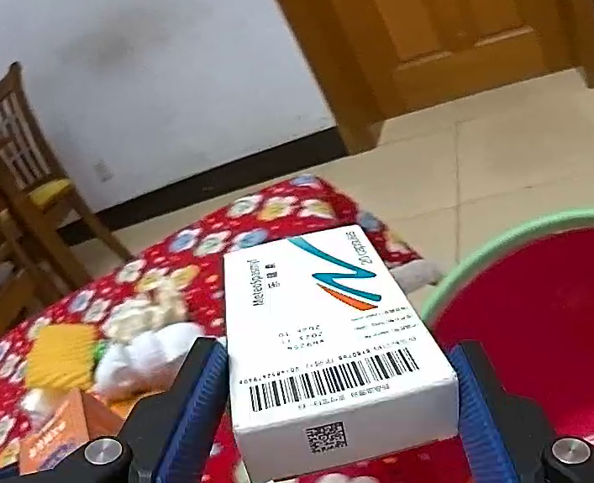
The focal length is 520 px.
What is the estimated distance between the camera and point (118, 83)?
1928 mm

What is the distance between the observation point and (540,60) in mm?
1637

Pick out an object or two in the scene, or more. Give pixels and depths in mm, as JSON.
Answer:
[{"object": "white box", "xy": [334, 348], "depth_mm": 117}]

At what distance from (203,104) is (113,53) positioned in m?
0.424

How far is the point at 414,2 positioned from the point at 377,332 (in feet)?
5.897

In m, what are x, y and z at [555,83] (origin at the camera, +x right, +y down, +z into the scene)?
(0.894, -0.547, 1.586)

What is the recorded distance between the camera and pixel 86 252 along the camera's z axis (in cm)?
233.0

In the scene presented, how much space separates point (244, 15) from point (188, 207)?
0.876 metres

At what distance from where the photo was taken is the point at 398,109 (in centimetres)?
191.9

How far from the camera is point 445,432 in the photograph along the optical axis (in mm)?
106

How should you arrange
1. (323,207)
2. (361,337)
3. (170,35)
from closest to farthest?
(361,337)
(323,207)
(170,35)

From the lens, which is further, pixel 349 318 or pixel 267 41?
pixel 267 41

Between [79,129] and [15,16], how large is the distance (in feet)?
1.944

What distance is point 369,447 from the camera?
105 millimetres

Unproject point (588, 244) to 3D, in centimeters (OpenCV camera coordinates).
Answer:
(20.1, 0.4, 32.0)

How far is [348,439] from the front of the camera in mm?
103

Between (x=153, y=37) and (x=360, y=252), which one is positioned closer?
(x=360, y=252)

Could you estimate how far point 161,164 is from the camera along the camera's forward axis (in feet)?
7.011
